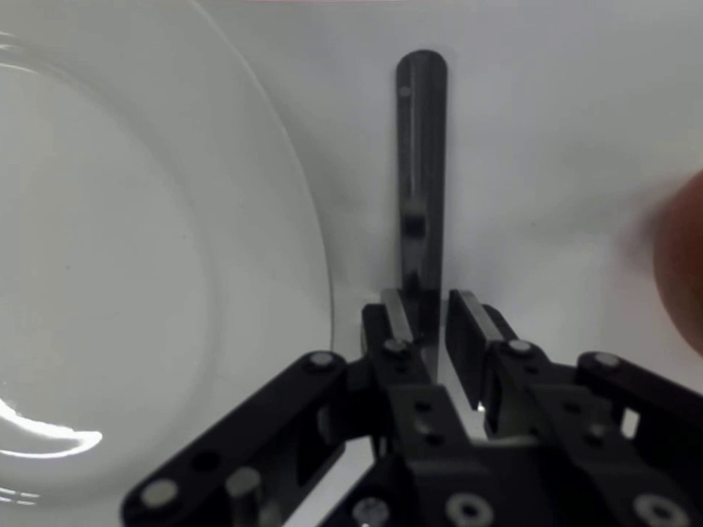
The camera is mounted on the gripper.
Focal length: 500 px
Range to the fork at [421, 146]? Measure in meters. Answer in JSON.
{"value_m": 0.164}

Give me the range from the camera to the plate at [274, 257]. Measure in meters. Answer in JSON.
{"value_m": 0.171}

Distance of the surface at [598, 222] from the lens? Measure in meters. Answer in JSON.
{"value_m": 0.168}

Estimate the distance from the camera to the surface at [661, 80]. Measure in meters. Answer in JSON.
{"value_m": 0.158}

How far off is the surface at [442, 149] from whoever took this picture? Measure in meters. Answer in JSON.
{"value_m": 0.165}

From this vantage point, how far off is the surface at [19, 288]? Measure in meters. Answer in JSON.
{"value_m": 0.188}

